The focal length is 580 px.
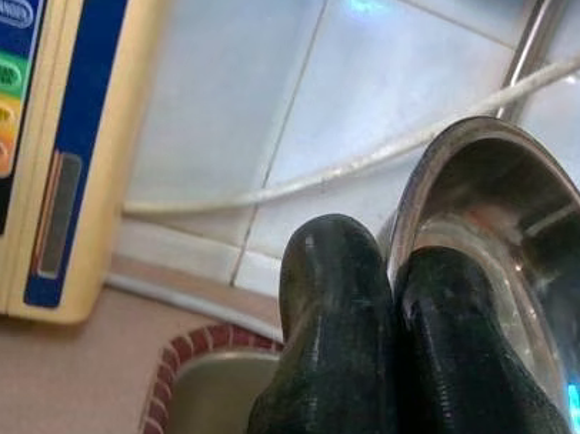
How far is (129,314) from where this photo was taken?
1.342 ft

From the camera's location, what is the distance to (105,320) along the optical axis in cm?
39.1

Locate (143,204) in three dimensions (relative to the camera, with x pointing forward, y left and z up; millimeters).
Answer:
(477, 117, 9)

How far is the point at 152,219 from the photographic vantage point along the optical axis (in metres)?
0.485

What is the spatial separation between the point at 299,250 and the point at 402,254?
0.019 m

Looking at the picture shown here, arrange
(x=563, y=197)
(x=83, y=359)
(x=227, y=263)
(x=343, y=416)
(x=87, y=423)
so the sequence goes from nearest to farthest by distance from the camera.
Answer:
(x=343, y=416), (x=563, y=197), (x=87, y=423), (x=83, y=359), (x=227, y=263)

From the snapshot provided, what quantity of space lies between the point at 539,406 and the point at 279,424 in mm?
30

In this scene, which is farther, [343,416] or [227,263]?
[227,263]

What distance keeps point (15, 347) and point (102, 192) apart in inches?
4.08

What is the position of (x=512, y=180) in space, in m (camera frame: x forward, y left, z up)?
(0.186, -0.074, 0.012)

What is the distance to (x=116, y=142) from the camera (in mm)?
307

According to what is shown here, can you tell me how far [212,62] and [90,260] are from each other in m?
0.201

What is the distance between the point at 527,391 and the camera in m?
0.063

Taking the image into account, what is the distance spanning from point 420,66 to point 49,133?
303 mm

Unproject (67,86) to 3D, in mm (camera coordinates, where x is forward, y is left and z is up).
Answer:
(292, 107, 63)

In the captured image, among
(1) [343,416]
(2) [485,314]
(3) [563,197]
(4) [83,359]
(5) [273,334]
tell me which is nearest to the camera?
(1) [343,416]

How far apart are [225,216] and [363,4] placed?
205 millimetres

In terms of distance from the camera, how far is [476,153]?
0.161 metres

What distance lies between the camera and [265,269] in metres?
0.509

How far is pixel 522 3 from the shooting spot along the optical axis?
469 mm

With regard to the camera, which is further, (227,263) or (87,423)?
(227,263)

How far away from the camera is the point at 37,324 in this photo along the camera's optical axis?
360 mm

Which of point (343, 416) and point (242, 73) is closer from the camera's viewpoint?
point (343, 416)
